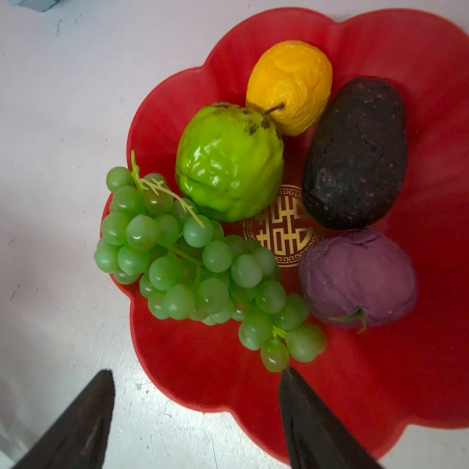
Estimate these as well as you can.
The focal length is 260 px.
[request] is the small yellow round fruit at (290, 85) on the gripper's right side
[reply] Yes
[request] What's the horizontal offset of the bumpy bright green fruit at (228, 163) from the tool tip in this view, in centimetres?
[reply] It comes to 1.9 cm to the right.
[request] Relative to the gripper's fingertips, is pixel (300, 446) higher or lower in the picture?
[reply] Pixel (300, 446) is lower in the picture.
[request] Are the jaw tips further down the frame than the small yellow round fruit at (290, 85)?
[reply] Yes.
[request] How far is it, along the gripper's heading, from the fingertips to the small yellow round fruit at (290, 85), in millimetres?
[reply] It's 108 mm.
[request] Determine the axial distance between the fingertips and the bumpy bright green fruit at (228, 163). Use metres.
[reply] The bumpy bright green fruit at (228, 163): 0.088 m.
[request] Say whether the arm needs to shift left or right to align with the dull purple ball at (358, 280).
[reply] Right, I think.
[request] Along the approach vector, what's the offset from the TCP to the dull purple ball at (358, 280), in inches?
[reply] The dull purple ball at (358, 280) is 1.9 in ahead.
